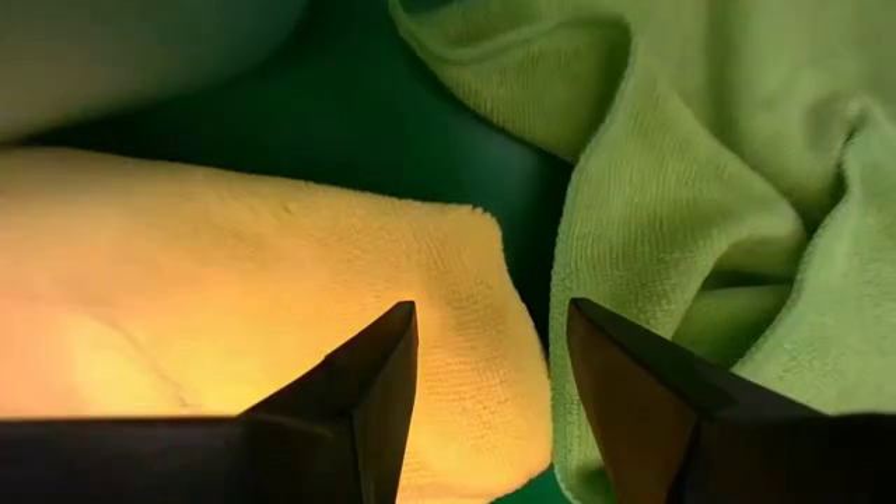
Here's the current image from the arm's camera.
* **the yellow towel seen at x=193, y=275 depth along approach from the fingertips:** 2 cm
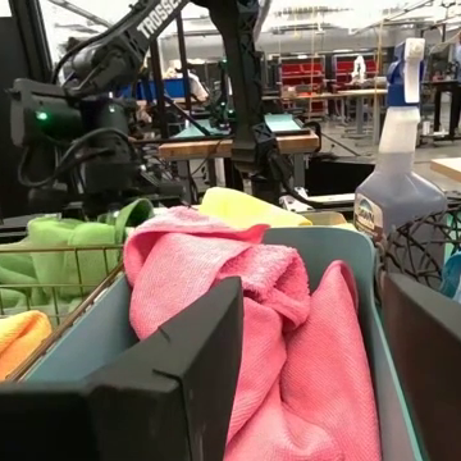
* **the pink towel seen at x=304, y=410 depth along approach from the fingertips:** 13 cm
